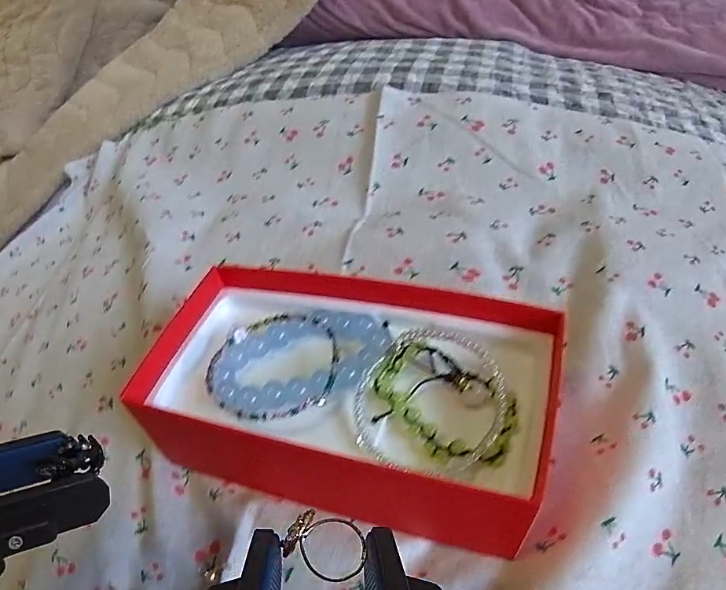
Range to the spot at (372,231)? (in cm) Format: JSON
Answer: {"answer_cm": 32}
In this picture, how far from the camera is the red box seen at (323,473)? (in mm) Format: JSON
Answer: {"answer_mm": 169}
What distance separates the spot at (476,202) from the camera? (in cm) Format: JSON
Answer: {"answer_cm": 33}
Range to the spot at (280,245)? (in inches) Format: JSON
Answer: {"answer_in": 13}
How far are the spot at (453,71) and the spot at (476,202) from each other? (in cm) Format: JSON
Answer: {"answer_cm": 17}
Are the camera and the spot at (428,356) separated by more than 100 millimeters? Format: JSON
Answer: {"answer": true}
